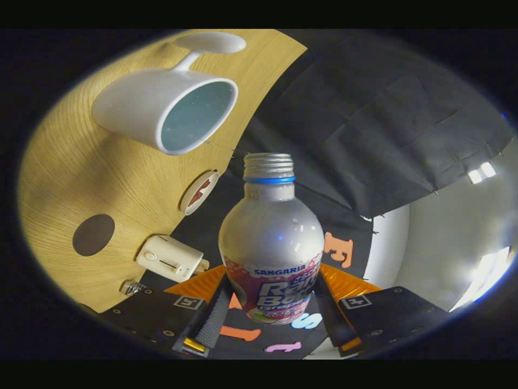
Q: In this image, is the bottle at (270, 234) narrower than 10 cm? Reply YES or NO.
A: YES.
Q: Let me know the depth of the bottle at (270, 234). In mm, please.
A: Approx. 85 mm.
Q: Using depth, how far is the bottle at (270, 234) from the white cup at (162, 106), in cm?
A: Approx. 10.4 cm.
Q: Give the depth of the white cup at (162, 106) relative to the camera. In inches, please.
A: Approx. 2.9 in.
